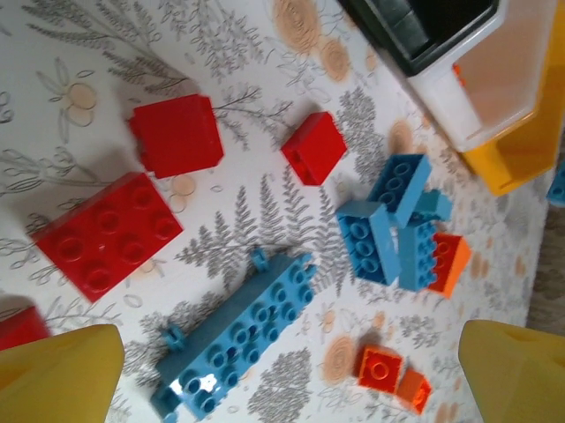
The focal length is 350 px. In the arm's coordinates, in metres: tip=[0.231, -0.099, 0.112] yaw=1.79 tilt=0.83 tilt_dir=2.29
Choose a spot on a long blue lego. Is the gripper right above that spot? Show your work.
Long blue lego: pixel (364, 222)
Going straight down, the gripper lands at: (148, 271)
Error right in the picture ≈ 0.145 m
Error up in the picture ≈ 0.012 m
Picture right, in the arm's axes = (cos(yaw), sin(yaw)) = (cos(1.79), sin(1.79)) = (-0.217, 0.976)
Picture up, in the arm's axes = (-sin(yaw), cos(yaw)) = (-0.976, -0.217)
Move = error right * picture right + error up * picture up = 0.145 * (-0.217, 0.976) + 0.012 * (-0.976, -0.217) = (-0.043, 0.139) m
Goal = tip + move = (0.231, -0.099) + (-0.043, 0.139) = (0.188, 0.040) m
Distance to move = sqrt((-0.043)^2 + 0.139^2) = 0.145 m
Lined up (within 0.02 m)? 0.145 >= 0.02, so no
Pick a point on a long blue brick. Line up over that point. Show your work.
Long blue brick: pixel (401, 182)
Going straight down, the gripper lands at: (148, 271)
Error right in the picture ≈ 0.193 m
Error up in the picture ≈ 0.039 m
Picture right, in the arm's axes = (cos(yaw), sin(yaw)) = (cos(1.79), sin(1.79)) = (-0.217, 0.976)
Picture up, in the arm's axes = (-sin(yaw), cos(yaw)) = (-0.976, -0.217)
Move = error right * picture right + error up * picture up = 0.193 * (-0.217, 0.976) + 0.039 * (-0.976, -0.217) = (-0.080, 0.180) m
Goal = tip + move = (0.231, -0.099) + (-0.080, 0.180) = (0.151, 0.081) m
Distance to move = sqrt((-0.080)^2 + 0.180^2) = 0.197 m
Lined up before moving (within 0.02 m)? 0.197 >= 0.02, so no
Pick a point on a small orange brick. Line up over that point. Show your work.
Small orange brick: pixel (381, 363)
Going straight down, the gripper lands at: (148, 271)
Error right in the picture ≈ 0.179 m
Error up in the picture ≈ -0.111 m
Picture right, in the arm's axes = (cos(yaw), sin(yaw)) = (cos(1.79), sin(1.79)) = (-0.217, 0.976)
Picture up, in the arm's axes = (-sin(yaw), cos(yaw)) = (-0.976, -0.217)
Move = error right * picture right + error up * picture up = 0.179 * (-0.217, 0.976) + (-0.111) * (-0.976, -0.217) = (0.069, 0.199) m
Goal = tip + move = (0.231, -0.099) + (0.069, 0.199) = (0.300, 0.100) m
Distance to move = sqrt(0.069^2 + 0.199^2) = 0.211 m
Lined up before moving (within 0.02 m)? 0.211 >= 0.02, so no
